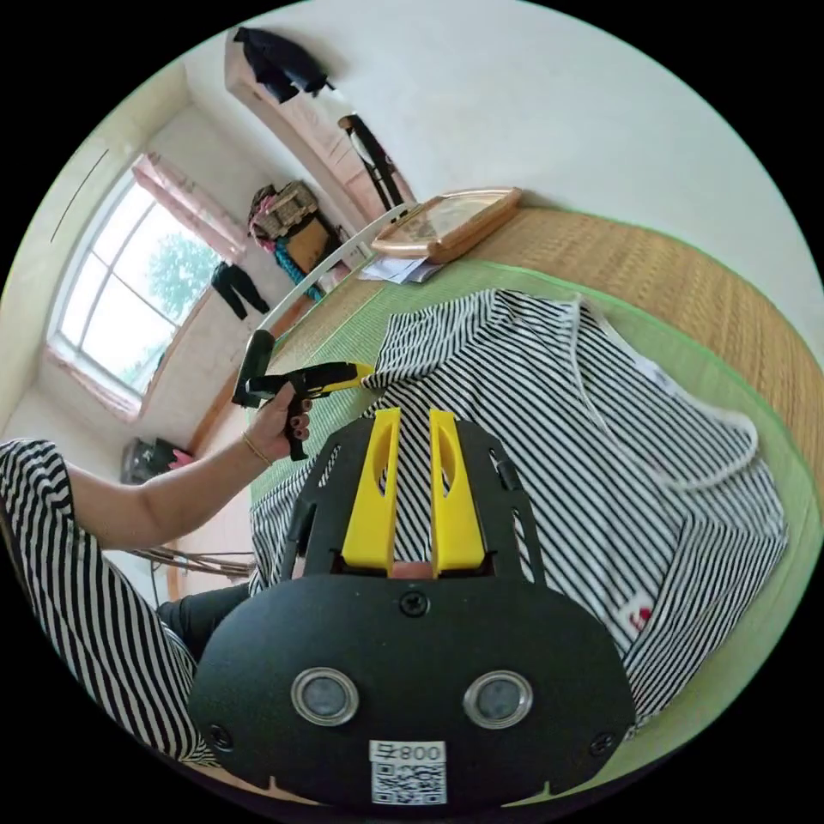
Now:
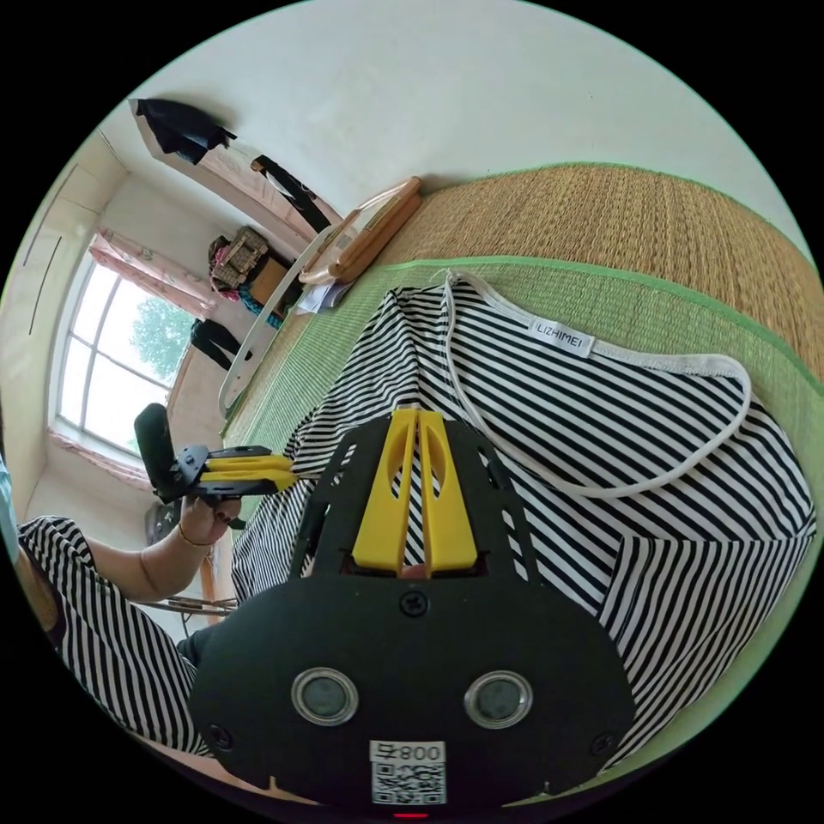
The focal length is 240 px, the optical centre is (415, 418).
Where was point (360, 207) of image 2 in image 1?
[445, 195]
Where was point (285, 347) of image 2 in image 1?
[343, 307]
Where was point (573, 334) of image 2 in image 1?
[665, 377]
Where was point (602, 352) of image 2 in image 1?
[681, 395]
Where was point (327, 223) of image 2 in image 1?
[401, 201]
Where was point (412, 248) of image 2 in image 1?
[515, 254]
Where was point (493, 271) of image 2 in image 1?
[605, 307]
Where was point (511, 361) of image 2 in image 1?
[623, 383]
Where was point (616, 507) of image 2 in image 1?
[682, 497]
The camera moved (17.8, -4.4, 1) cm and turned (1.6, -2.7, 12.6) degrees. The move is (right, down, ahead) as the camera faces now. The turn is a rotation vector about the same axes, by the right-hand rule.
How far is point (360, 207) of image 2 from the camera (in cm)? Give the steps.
In image 1: (445, 195)
Lens distortion: too large to triangulate
Depth by eye ≈ 71.3 cm
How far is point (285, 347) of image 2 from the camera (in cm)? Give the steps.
In image 1: (343, 307)
Lens distortion: too large to triangulate
Depth by eye ≈ 75.4 cm
